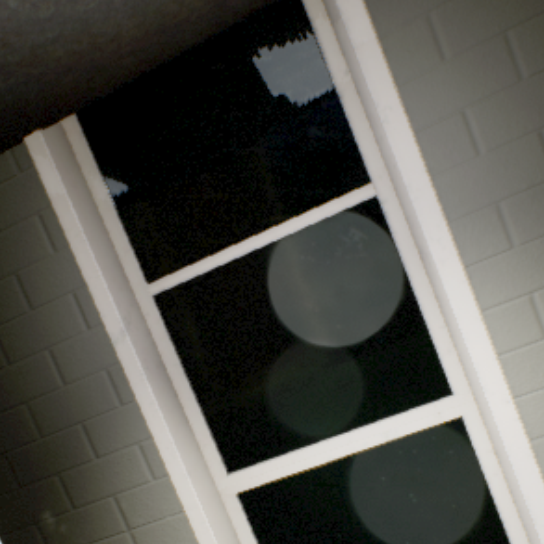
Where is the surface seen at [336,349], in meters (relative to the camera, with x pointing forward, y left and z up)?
(2.40, -0.26, -0.33)

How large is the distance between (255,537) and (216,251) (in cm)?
124

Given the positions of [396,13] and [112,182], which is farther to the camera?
[112,182]

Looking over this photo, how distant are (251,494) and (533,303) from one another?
1.36m

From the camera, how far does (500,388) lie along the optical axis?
2.08 metres

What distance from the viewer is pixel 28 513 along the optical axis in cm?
243

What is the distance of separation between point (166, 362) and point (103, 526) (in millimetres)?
749

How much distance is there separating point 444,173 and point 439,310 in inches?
19.9

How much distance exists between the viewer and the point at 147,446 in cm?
234

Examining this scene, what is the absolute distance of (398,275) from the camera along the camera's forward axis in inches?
93.0

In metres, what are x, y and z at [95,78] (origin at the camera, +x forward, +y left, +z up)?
(2.24, 0.62, 0.65)

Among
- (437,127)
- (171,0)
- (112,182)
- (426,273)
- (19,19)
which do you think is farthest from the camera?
(112,182)

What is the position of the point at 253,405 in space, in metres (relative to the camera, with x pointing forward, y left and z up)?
(2.45, 0.08, -0.58)

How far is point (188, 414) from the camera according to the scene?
2474 millimetres

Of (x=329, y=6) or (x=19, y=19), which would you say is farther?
(x=329, y=6)

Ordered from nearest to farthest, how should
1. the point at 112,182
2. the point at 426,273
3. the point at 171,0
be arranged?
the point at 171,0, the point at 426,273, the point at 112,182

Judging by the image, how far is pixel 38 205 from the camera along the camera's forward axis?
243 cm

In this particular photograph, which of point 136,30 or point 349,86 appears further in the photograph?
point 349,86

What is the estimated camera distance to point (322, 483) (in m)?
2.39

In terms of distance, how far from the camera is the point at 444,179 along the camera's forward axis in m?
2.16

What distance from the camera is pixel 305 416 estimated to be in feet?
7.92

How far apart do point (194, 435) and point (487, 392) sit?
120cm

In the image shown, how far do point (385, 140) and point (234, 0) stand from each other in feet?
2.21
